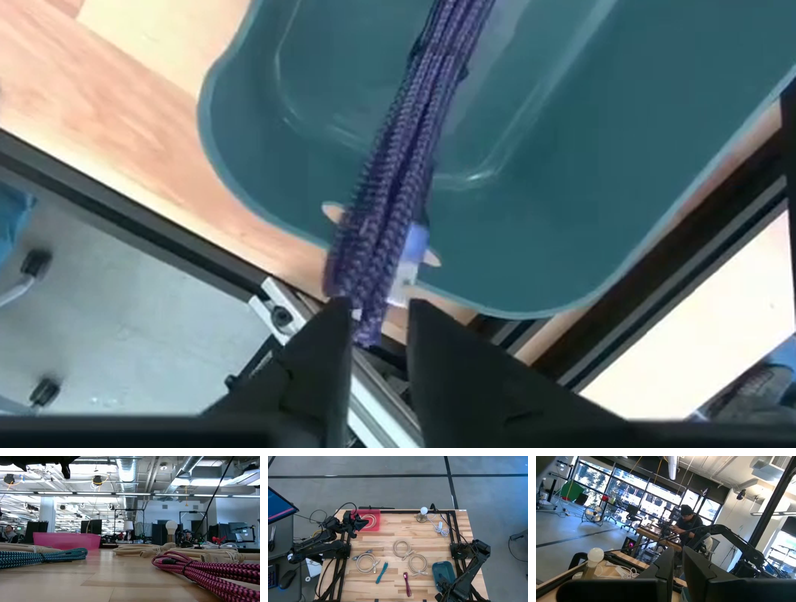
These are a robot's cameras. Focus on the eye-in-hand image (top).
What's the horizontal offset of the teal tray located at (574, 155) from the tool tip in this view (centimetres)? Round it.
9 cm right.

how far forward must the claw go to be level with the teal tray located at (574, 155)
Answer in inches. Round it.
Approx. 4 in.

